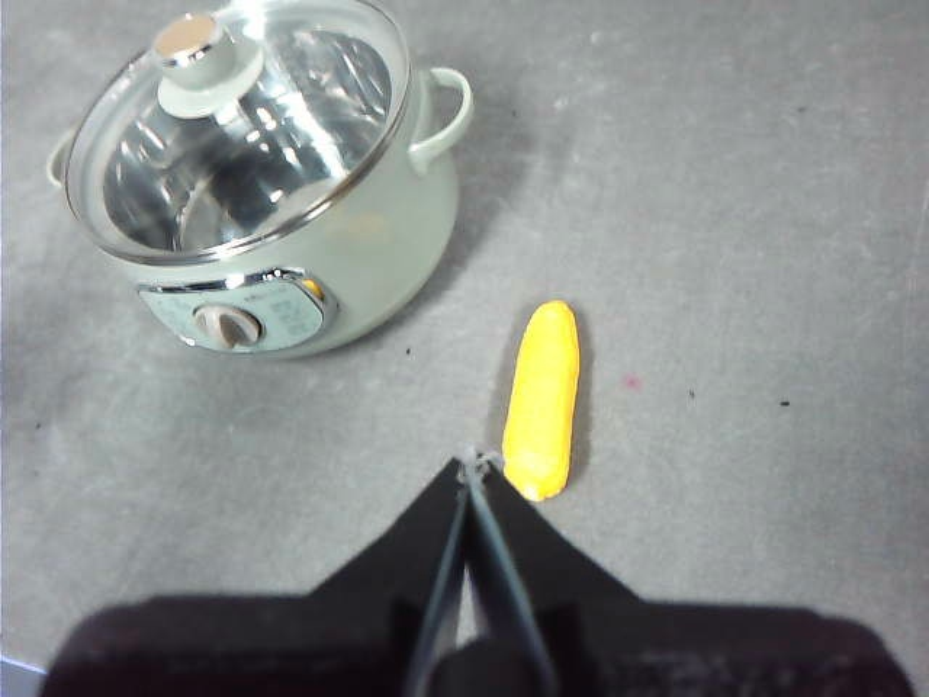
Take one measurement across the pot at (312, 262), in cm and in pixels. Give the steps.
True span: about 23.4 cm
Edges: (150, 307), (403, 37)
Span in pixels = sqrt((403 - 150)^2 + (307 - 37)^2) = 370 px
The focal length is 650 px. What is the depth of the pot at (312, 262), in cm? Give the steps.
Distance = focal length * true span / span in pixels = 650 * 23.4 / 370 = 41.1 cm
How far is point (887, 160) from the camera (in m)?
0.459
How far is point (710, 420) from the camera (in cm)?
40.0
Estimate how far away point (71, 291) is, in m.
0.572
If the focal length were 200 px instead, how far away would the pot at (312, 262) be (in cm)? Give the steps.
Distance = focal length * true span / span in pixels = 200 * 23.4 / 370 = 12.6 cm
